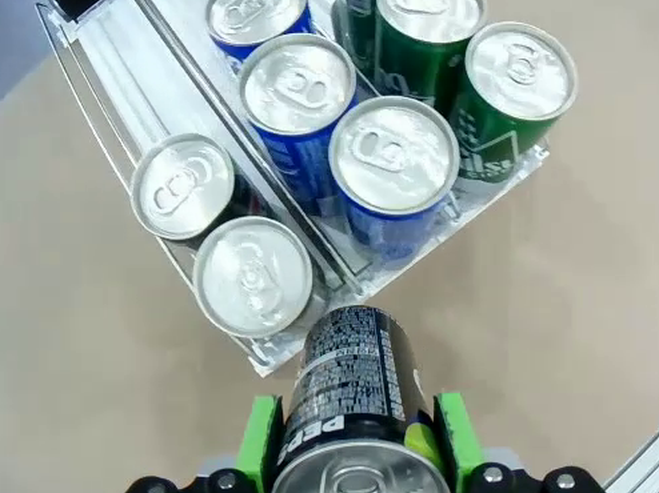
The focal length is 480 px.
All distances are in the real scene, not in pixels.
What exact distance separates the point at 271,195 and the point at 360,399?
0.757ft

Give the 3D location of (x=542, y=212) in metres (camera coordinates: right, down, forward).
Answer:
(0.153, -0.026, 0.323)

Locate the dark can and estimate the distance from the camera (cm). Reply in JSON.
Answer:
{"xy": [356, 445], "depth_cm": 10.7}

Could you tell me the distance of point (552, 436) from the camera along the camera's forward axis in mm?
293

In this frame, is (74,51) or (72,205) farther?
(74,51)

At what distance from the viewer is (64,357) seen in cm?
33.6

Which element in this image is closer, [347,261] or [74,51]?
[347,261]

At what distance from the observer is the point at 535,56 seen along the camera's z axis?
19.4 centimetres

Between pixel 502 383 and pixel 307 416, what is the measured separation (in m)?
0.222

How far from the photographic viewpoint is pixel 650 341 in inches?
11.71

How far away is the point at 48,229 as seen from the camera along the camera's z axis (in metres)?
0.357

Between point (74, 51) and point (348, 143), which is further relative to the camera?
point (74, 51)

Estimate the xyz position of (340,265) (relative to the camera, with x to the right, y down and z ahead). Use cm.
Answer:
(0.8, 1.3, 32.1)

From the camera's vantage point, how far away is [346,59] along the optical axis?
0.200 m

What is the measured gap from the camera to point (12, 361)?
0.339 meters

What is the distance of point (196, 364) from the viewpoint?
0.326 m

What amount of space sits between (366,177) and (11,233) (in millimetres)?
343

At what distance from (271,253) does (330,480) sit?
0.113 m
